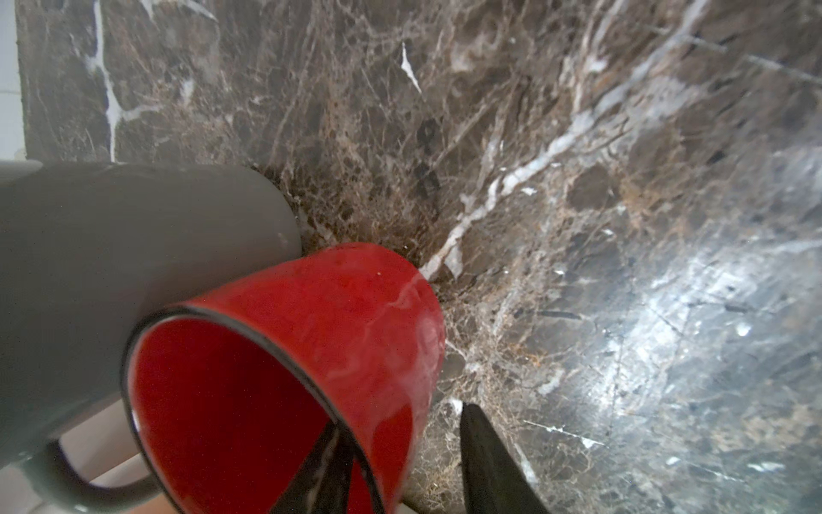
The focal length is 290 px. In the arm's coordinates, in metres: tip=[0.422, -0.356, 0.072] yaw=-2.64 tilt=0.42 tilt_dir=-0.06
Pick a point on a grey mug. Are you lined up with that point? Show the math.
Grey mug: at (121, 238)
Where the gripper would land: (437, 353)
Gap right in the image ≈ -0.079 m
Gap up in the image ≈ 0.057 m
Image right, in the arm's axes = (cos(yaw), sin(yaw)) = (cos(-2.64), sin(-2.64)) = (-0.877, -0.481)
Image up, in the arm's axes = (-sin(yaw), cos(yaw)) = (0.481, -0.877)
Move = gap right × image right + gap up × image up = -0.079 × (-0.877, -0.481) + 0.057 × (0.481, -0.877) = (0.097, -0.012) m
Goal = tip + move = (0.422, -0.356) + (0.097, -0.012) = (0.519, -0.368) m
Distance to move = √(0.097² + (-0.012)²) = 0.098 m
Lined up (within 0.02 m)? 0.098 ≥ 0.02, so no
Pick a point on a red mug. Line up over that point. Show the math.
Red mug: at (315, 343)
Where the gripper would land: (437, 353)
Gap right in the image ≈ -0.013 m
Gap up in the image ≈ 0.039 m
Image right, in the arm's axes = (cos(yaw), sin(yaw)) = (cos(-2.64), sin(-2.64)) = (-0.877, -0.481)
Image up, in the arm's axes = (-sin(yaw), cos(yaw)) = (0.481, -0.877)
Move = gap right × image right + gap up × image up = -0.013 × (-0.877, -0.481) + 0.039 × (0.481, -0.877) = (0.030, -0.028) m
Goal = tip + move = (0.422, -0.356) + (0.030, -0.028) = (0.452, -0.384) m
Distance to move = √(0.030² + (-0.028)²) = 0.041 m
Lined up before the move (within 0.02 m)? 0.041 ≥ 0.02, so no
